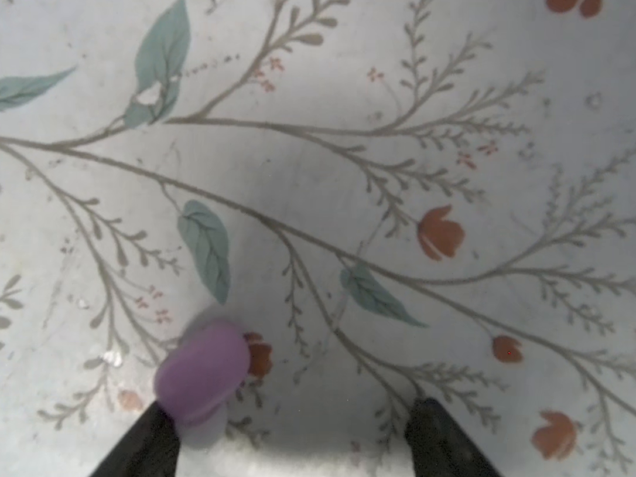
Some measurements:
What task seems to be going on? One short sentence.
A gripper seems to be picking up or placing a small pinkish-purple object.
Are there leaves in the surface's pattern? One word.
Yes
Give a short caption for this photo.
Gripper near a pinkish-purple object on floral-patterned surface
Can you tell me the distance from the gripper's fingers to the blurred pinkish-lavender bud @ (203, 372)? (Unit: millimeters) Number only.
28
